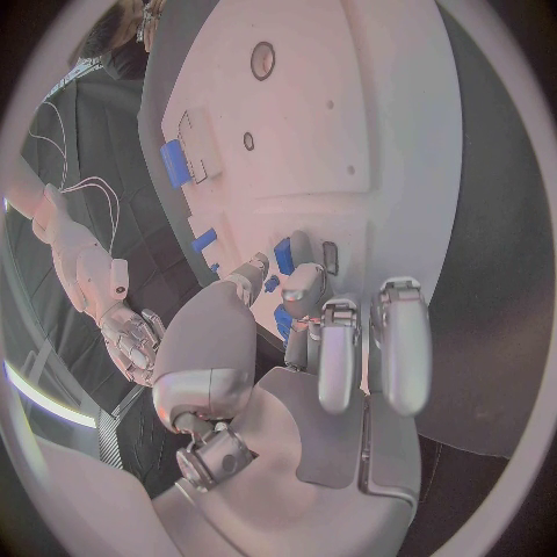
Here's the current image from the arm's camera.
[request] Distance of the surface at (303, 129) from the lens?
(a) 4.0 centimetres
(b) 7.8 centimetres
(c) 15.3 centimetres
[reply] b
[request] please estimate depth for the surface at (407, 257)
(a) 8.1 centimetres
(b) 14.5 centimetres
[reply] a
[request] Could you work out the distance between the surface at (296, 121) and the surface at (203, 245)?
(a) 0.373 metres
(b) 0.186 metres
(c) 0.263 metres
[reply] b
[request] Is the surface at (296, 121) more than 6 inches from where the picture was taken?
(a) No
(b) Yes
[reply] a
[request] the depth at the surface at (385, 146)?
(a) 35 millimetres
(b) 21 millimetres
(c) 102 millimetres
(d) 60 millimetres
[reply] d
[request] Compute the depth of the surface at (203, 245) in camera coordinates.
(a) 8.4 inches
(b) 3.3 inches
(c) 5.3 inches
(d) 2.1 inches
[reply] a
